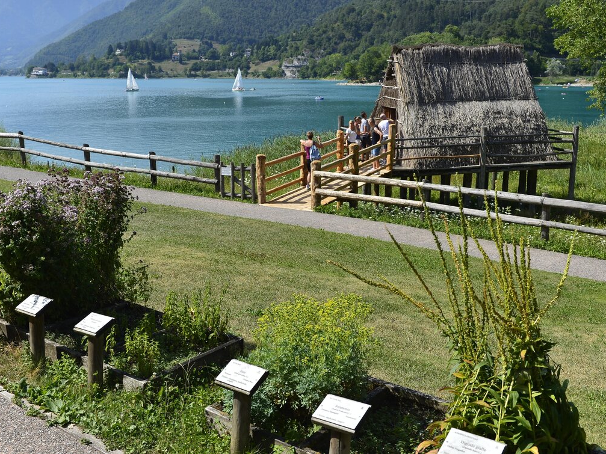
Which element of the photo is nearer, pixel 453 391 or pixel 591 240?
pixel 453 391

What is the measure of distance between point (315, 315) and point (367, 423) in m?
0.95

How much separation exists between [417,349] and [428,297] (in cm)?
211

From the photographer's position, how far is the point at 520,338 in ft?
12.4

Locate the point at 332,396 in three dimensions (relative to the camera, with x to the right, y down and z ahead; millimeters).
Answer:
(193, 1110, 4263)

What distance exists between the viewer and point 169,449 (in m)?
4.93

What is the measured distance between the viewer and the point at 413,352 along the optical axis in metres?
7.05

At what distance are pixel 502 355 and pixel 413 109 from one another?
1697 centimetres

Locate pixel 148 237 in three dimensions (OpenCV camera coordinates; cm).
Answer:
(-291, 19, 1225)

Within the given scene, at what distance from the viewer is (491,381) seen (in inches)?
155

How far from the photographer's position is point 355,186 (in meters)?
16.9

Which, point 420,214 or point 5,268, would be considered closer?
point 5,268

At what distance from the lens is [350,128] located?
20.3 meters

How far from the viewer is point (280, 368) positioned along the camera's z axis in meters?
5.05

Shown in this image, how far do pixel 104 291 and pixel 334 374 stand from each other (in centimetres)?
347

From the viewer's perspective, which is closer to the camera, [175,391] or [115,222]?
[175,391]

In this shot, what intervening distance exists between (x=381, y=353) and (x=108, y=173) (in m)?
3.62

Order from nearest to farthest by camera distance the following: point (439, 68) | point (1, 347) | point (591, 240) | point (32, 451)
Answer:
1. point (32, 451)
2. point (1, 347)
3. point (591, 240)
4. point (439, 68)

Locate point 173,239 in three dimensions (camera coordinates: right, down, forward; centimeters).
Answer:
(-242, 24, 1215)

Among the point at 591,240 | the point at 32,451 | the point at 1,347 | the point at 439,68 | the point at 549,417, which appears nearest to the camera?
the point at 549,417

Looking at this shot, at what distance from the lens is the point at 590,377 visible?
21.5 ft

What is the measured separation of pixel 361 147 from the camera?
2087 cm

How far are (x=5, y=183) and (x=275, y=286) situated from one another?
1192 cm
